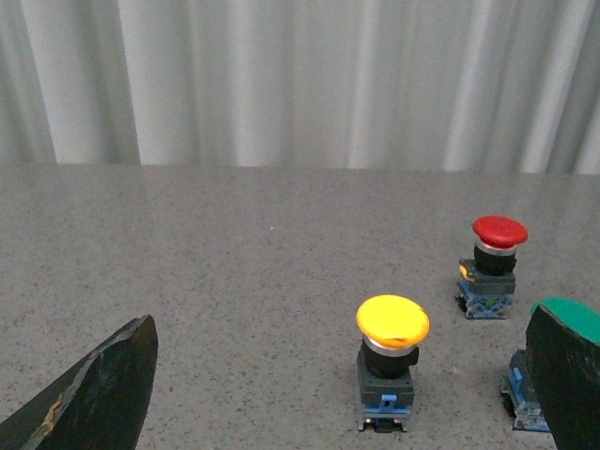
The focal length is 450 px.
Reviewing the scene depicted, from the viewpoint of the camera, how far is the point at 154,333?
0.321 ft

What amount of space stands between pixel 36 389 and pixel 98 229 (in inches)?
8.97

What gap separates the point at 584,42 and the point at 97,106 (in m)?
0.672

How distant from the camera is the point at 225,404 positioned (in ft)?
0.911

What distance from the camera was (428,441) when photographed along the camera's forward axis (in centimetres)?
25.8

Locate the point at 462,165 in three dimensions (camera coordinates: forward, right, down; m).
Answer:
(0.654, 0.235, -0.086)

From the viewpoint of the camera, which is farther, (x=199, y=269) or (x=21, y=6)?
(x=21, y=6)

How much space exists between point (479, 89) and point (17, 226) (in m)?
0.592

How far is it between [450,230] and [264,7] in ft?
1.186

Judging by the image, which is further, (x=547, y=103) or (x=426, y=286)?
(x=547, y=103)

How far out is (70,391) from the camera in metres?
0.071

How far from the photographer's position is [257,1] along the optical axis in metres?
0.566

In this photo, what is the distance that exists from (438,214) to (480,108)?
0.194 meters

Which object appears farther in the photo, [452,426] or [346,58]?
[346,58]

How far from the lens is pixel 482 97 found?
0.611 m

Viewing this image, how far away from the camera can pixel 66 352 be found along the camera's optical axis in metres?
0.316

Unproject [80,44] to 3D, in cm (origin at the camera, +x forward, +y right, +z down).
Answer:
(60.8, -30.1, -24.7)

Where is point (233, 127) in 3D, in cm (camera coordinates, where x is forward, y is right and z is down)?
(64.3, -9.6, -14.0)

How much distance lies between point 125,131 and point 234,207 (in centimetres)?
26.2

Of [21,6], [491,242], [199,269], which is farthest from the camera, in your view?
[21,6]

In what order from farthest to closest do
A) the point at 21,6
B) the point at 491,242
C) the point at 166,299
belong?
the point at 21,6, the point at 166,299, the point at 491,242

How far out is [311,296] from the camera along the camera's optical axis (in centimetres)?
38.0

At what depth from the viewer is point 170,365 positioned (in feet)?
1.005
